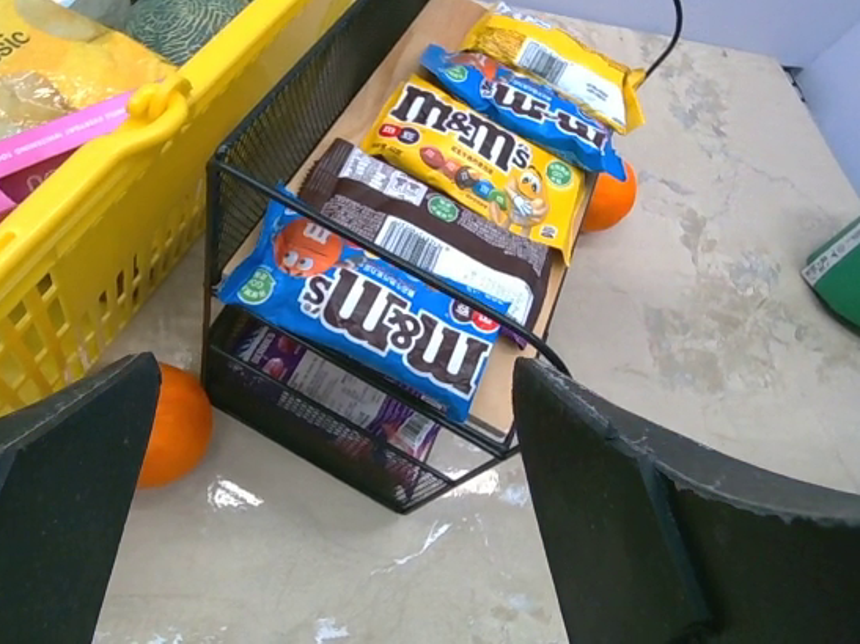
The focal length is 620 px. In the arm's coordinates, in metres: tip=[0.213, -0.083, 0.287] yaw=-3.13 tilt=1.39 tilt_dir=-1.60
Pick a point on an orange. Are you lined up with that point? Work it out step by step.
Orange: at (184, 417)
Where the gripper would land if lowered straight down: (236, 535)
Offset right in the image ≈ -0.039 m
Offset up in the image ≈ 0.053 m
Image right, in the arm's axes = (cos(yaw), sin(yaw)) = (cos(-3.13), sin(-3.13)) = (-1.000, -0.012)
Image up, in the arm's axes = (-sin(yaw), cos(yaw)) = (0.012, -1.000)
Move = offset right × image right + offset up × image up = -0.039 × (-1.000, -0.012) + 0.053 × (0.012, -1.000) = (0.040, -0.053) m
Goal = tip + move = (0.213, -0.083) + (0.040, -0.053) = (0.253, -0.136) m
Distance to move = √(0.040² + (-0.053)²) = 0.066 m
Lined up (within 0.02 m)? 0.066 ≥ 0.02, so no
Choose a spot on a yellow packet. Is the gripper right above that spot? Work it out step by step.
Yellow packet: at (502, 176)
Where the gripper would land if lowered straight down: (236, 535)
Offset right in the image ≈ 0.110 m
Offset up in the image ≈ 0.160 m
Image right, in the arm's axes = (cos(yaw), sin(yaw)) = (cos(-3.13), sin(-3.13)) = (-1.000, -0.012)
Image up, in the arm's axes = (-sin(yaw), cos(yaw)) = (0.012, -1.000)
Move = offset right × image right + offset up × image up = 0.110 × (-1.000, -0.012) + 0.160 × (0.012, -1.000) = (-0.108, -0.161) m
Goal = tip + move = (0.213, -0.083) + (-0.108, -0.161) = (0.105, -0.244) m
Distance to move = √((-0.108)² + (-0.161)²) = 0.194 m
Lined up (within 0.02 m)? 0.194 ≥ 0.02, so no
